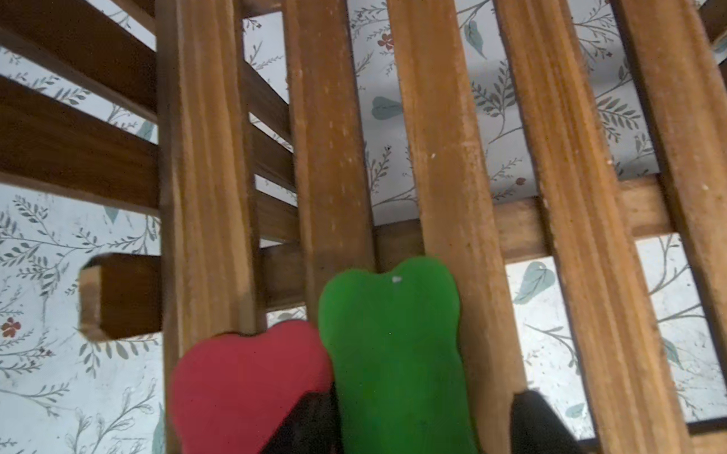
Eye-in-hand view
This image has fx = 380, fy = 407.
1. How far away does pixel (x=322, y=275) sit from the point where this was shot?
126 millimetres
2. how far away is the red eraser at pixel (x=240, y=384) from the green eraser at pixel (x=391, y=355)
40 millimetres
3. Can you tell if pixel (x=628, y=336) is closer to the camera than pixel (x=76, y=392)? Return a boolean.
True
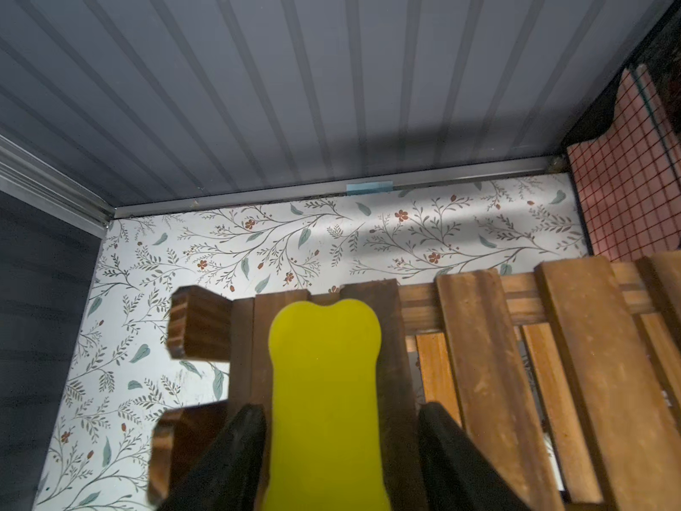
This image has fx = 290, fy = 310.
4. How far away does pixel (x=277, y=359) sit from the point where this was shot?
82 millimetres
5. how far away is pixel (x=407, y=140) from pixel (x=605, y=248)
271 millimetres
6. Can you tell if pixel (x=621, y=290) is closer to the camera than pixel (x=407, y=140)? Return a boolean.
True
